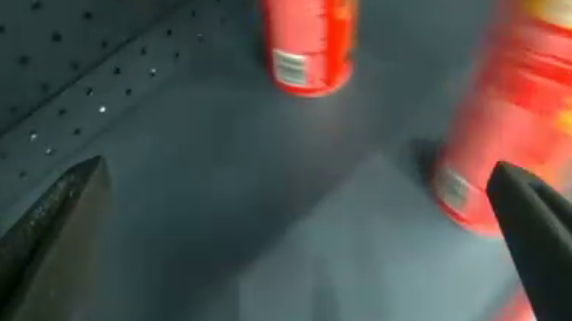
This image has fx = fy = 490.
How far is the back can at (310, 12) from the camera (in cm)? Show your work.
True span ≈ 5.7 cm
Endpoints: (265, 12), (356, 12)
Span in the image = 356 - 265 = 91 px
Distance from the camera = focal length × true span / span in the image = 490 × 5.7 / 91 = 30.7 cm
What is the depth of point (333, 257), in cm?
30.8
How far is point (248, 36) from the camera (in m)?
0.399
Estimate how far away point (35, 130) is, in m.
0.328
